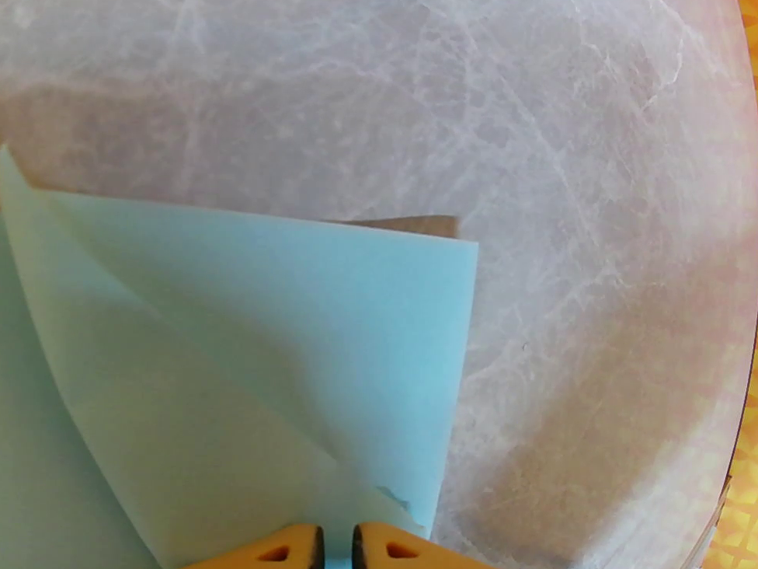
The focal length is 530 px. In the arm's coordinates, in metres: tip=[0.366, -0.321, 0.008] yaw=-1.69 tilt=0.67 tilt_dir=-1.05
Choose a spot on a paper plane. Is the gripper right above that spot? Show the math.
Paper plane: pixel (258, 340)
Going straight down, the gripper lands at: (293, 515)
Offset right in the picture ≈ -0.008 m
Offset up in the picture ≈ 0.036 m
Picture right, in the arm's axes = (cos(yaw), sin(yaw)) = (cos(-1.69), sin(-1.69)) = (-0.119, -0.993)
Picture up, in the arm's axes = (-sin(yaw), cos(yaw)) = (0.993, -0.119)
Move = offset right · picture right + offset up · picture up = -0.008 · (-0.119, -0.993) + 0.036 · (0.993, -0.119) = (0.037, 0.004) m
Target = tip + move = (0.366, -0.321) + (0.037, 0.004) = (0.403, -0.317) m
Length of the move = √(0.037² + 0.004²) = 0.037 m
Lined up (within 0.02 m)? 0.037 ≥ 0.02, so no
